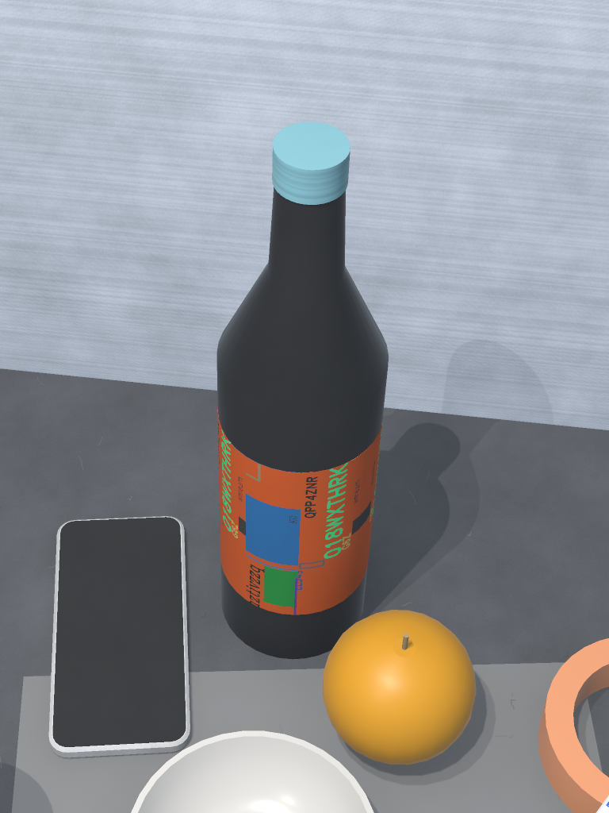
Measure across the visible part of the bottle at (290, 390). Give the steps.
Physical size: about 7.4 cm
Edge pixels: (217, 390), (384, 390)
Size in the image = 384 - 217 = 167 px
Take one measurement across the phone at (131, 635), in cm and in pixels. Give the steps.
Physical size: about 6.8 cm
Edge pixels: (52, 638), (186, 634)
Size in the image = sqrt((186 - 52)^2 + (638 - 634)^2) = 134 px
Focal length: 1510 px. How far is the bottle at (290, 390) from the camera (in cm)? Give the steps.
Depth = focal length * physical size / size in the image = 1510 * 7.4 / 167 = 66.9 cm
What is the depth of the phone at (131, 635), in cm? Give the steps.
Depth = focal length * physical size / size in the image = 1510 * 6.8 / 134 = 76.6 cm
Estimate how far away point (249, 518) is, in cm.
70.5
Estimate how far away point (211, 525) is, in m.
0.84
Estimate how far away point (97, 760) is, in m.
0.74
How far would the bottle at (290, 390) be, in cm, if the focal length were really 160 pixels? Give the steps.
Depth = focal length * physical size / size in the image = 160 * 7.4 / 167 = 7.1 cm
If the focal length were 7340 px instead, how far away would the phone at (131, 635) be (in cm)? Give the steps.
Depth = focal length * physical size / size in the image = 7340 * 6.8 / 134 = 372.5 cm
